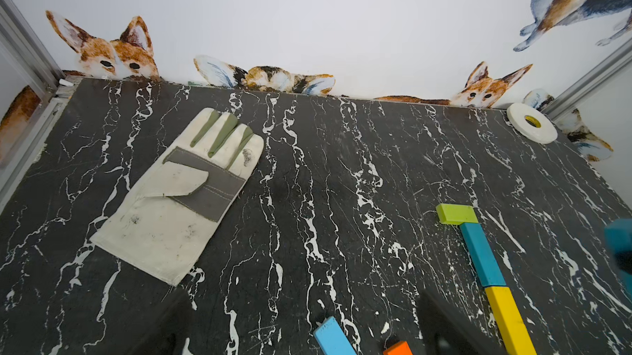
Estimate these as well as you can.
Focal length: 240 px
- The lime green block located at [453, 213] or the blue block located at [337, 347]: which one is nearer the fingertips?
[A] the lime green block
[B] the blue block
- [B] the blue block
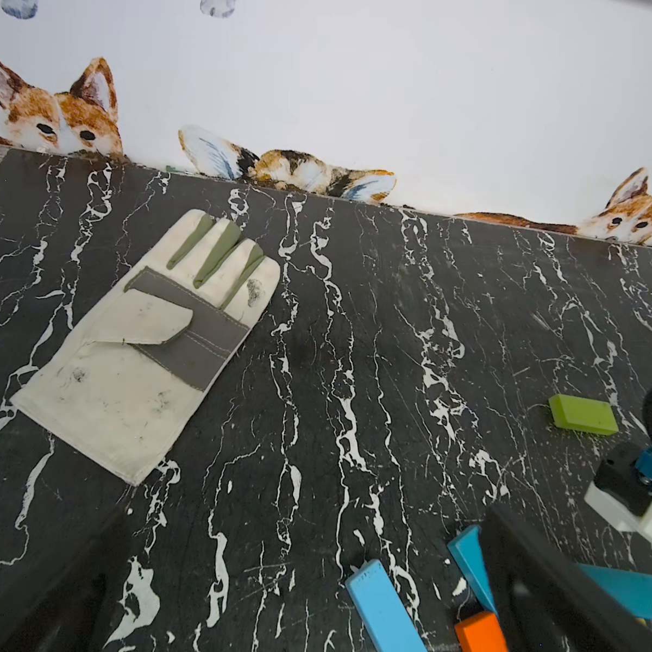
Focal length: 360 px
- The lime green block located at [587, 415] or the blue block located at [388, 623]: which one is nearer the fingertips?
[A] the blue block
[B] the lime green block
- [A] the blue block
